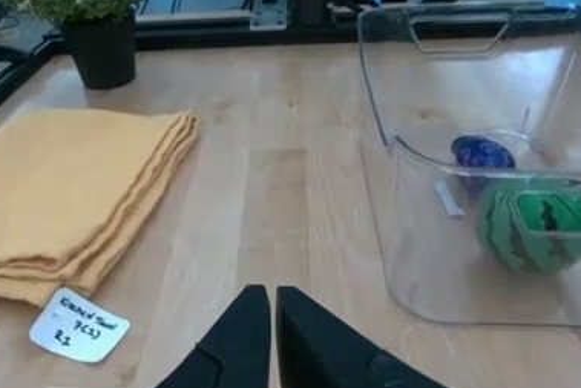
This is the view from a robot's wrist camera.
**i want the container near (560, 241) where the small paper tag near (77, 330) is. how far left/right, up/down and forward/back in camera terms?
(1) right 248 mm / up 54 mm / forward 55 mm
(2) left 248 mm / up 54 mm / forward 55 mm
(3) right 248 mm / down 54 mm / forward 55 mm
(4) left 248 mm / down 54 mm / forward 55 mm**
4

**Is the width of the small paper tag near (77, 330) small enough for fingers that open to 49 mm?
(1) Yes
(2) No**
1

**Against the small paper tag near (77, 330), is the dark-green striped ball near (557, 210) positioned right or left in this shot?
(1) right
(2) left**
1

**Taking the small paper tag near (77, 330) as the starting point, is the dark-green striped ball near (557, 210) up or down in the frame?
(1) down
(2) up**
2

